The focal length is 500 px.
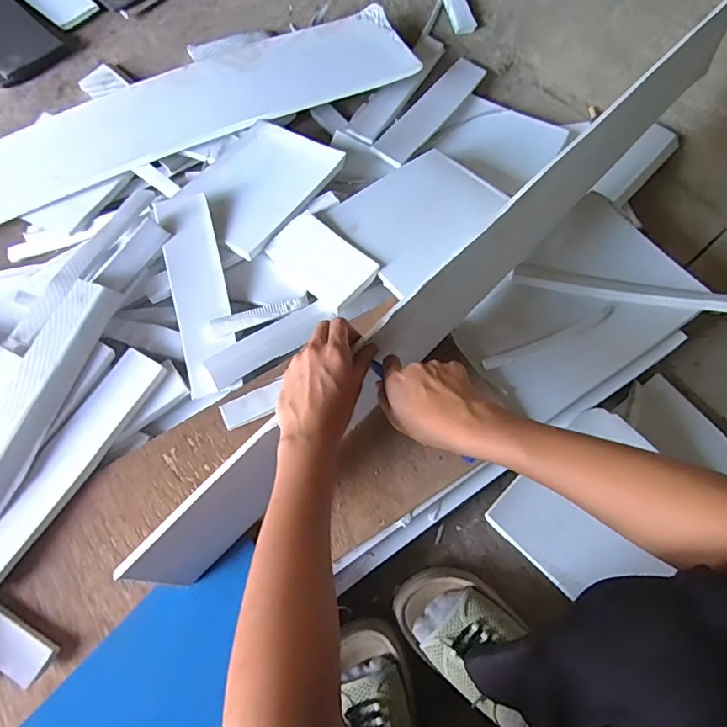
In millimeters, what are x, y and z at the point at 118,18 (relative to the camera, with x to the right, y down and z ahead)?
(-460, -646, 940)

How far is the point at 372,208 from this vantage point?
0.684 metres

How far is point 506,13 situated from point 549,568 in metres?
0.931

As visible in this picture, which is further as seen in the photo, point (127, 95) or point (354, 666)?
point (127, 95)

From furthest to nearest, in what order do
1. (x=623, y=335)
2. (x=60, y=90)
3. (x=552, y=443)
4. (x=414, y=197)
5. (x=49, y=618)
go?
(x=60, y=90) > (x=414, y=197) > (x=623, y=335) > (x=49, y=618) > (x=552, y=443)

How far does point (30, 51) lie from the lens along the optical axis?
2.941 ft

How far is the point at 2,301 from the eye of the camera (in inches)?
27.80

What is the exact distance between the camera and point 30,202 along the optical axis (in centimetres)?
78.2

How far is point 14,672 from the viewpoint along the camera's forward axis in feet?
1.600

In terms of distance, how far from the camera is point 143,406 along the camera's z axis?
594 mm

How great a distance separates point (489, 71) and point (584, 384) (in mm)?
593

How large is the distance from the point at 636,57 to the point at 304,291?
747mm

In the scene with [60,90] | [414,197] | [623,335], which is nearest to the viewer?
[623,335]

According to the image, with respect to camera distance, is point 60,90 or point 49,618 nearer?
point 49,618

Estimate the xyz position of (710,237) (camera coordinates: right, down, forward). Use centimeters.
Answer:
(53.1, -19.3, 76.7)

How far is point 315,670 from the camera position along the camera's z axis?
26.0cm

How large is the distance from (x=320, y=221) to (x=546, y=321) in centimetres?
32.2

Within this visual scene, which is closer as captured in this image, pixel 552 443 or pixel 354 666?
pixel 552 443

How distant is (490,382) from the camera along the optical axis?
59.5 centimetres

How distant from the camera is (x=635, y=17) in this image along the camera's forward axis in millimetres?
922

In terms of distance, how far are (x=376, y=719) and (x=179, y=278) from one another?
1.794 ft

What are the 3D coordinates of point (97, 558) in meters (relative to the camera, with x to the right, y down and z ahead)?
(-0.286, 0.209, 0.539)

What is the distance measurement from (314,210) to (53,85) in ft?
1.978
